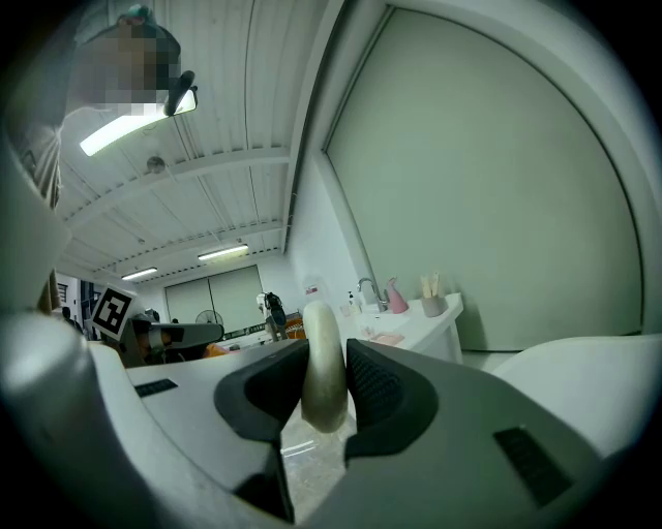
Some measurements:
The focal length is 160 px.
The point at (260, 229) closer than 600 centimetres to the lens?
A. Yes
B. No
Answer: A
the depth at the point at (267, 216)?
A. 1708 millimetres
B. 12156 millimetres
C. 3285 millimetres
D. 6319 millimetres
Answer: C
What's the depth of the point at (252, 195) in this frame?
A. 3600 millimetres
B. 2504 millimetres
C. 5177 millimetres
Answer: B
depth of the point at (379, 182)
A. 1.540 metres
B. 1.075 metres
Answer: B
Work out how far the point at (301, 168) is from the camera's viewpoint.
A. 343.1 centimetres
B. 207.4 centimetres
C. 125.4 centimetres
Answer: B
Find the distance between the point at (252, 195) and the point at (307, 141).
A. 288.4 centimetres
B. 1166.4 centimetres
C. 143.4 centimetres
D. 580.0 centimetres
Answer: C
